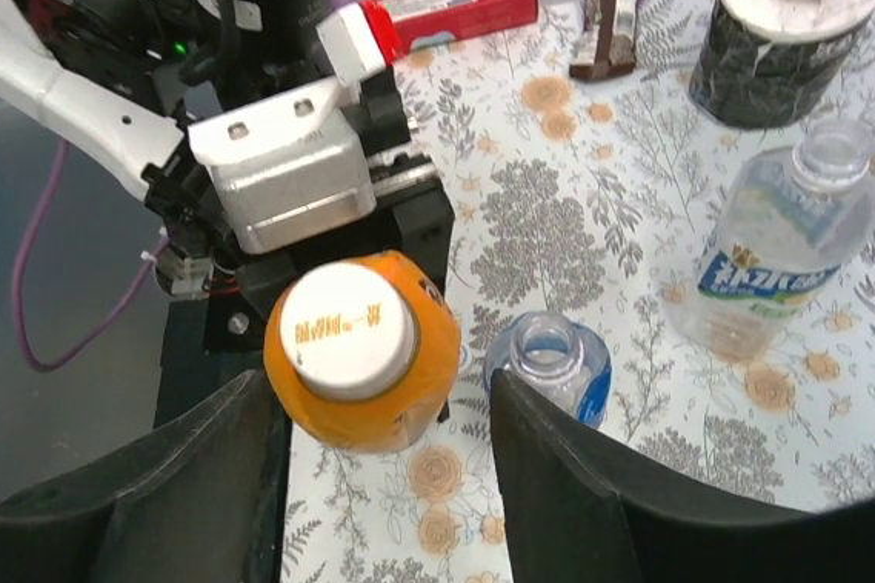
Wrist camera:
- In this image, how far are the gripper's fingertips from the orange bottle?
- I'd put it at 0.8 in.
